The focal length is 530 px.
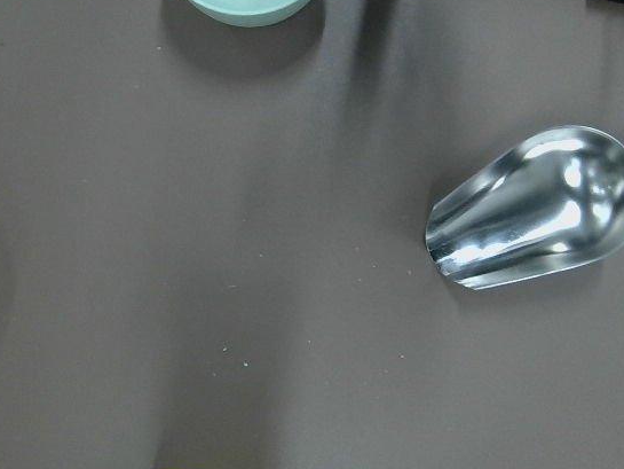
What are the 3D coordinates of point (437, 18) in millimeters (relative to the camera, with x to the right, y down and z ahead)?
(102, -175, 434)

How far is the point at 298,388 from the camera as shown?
0.399 metres

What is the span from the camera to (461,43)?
16.98 inches

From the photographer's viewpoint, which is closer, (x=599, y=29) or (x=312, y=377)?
(x=312, y=377)

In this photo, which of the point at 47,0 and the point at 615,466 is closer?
the point at 615,466

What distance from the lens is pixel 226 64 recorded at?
431 mm

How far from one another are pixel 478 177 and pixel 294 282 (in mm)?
158

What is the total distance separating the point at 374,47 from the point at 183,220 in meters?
0.208

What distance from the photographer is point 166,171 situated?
1.379 feet

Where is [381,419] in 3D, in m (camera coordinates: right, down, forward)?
(0.052, 0.138, 0.396)

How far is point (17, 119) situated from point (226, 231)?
195mm

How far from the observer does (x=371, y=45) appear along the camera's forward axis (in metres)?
0.432

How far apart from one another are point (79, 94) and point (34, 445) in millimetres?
277

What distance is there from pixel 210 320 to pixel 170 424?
8.3 centimetres

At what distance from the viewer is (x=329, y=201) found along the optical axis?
1.367ft

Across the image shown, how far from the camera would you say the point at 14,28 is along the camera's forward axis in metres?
0.436

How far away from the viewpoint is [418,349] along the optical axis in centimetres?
40.2

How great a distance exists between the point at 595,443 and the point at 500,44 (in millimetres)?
314

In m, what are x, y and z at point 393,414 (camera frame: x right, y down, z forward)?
(0.061, 0.134, 0.396)

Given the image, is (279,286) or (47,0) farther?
(47,0)

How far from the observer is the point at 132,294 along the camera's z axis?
408 millimetres
